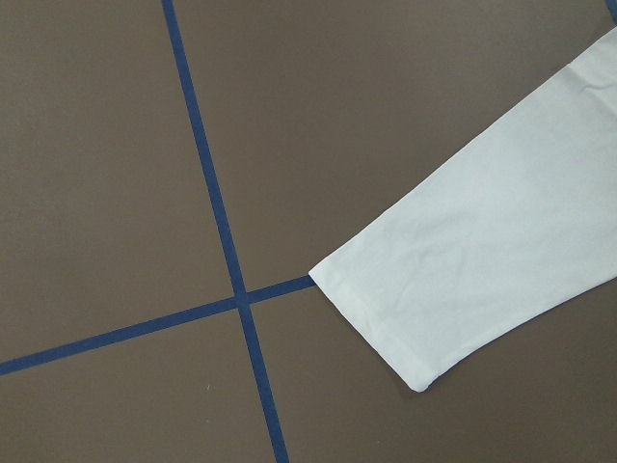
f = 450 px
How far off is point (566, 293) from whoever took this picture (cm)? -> about 36.6cm
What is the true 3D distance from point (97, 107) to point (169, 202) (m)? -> about 0.111m
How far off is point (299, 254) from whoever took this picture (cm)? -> about 37.5cm
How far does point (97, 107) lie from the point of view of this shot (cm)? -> about 40.0cm
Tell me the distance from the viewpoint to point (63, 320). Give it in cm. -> about 36.8cm
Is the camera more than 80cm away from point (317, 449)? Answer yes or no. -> no
